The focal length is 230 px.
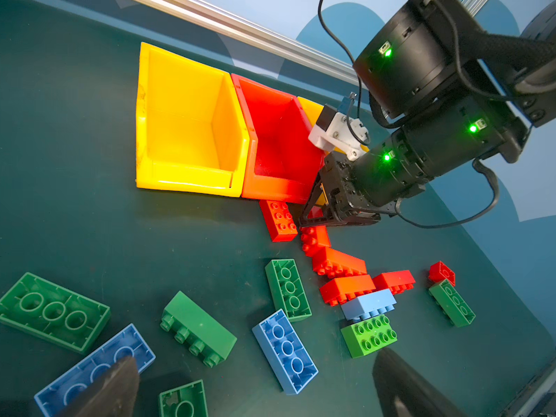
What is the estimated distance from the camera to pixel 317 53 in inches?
23.64

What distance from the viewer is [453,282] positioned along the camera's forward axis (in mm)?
428

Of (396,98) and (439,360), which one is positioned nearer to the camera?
(396,98)

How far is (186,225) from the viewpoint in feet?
0.841

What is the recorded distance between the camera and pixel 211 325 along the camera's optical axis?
182 mm

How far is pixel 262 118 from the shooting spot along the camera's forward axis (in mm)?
406

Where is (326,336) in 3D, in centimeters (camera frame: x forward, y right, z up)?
(26.6, 5.4, -13.8)

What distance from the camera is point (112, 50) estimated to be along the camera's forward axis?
1.220ft

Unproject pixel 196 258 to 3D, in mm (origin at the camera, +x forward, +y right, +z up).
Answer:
(240, -89, -51)

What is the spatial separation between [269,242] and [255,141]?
0.386 ft

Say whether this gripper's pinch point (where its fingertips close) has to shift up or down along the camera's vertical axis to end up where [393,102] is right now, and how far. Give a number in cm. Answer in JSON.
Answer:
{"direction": "up", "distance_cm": 13.6}

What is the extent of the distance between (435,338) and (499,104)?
0.304 meters

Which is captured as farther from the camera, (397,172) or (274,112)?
(274,112)

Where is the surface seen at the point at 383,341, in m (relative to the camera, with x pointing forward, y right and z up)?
(0.278, 0.122, -0.146)

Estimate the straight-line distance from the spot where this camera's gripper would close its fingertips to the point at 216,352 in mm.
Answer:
104

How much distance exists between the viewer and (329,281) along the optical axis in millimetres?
290

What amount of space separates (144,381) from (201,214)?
164 millimetres

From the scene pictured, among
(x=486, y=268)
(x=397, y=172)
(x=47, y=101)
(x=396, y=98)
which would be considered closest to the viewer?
(x=396, y=98)

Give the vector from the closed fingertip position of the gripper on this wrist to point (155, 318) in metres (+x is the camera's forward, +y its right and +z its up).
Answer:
(0.101, -0.098, -0.033)

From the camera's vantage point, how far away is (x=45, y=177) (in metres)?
0.210

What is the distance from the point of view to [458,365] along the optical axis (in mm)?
347

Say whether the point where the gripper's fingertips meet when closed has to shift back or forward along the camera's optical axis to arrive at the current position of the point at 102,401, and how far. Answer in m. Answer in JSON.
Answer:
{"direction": "back", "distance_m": 0.029}

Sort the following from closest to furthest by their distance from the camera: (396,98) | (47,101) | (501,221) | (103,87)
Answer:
(396,98)
(47,101)
(103,87)
(501,221)

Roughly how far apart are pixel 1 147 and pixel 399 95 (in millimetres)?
367

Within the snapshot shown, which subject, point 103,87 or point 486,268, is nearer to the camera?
point 103,87

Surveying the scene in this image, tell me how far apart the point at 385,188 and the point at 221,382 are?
0.225 metres

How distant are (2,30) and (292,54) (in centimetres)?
49.9
